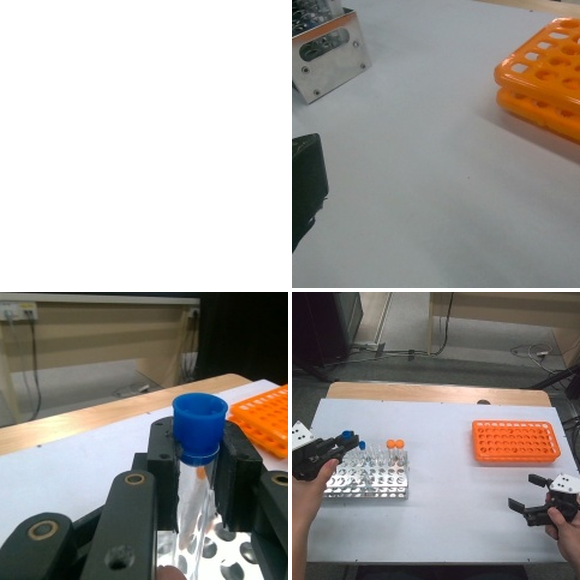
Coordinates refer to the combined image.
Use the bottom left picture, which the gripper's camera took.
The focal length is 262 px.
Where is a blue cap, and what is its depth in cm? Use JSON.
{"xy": [199, 422], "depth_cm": 8.8}
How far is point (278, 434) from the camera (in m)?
0.399
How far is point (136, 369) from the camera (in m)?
2.455
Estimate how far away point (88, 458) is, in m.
0.373
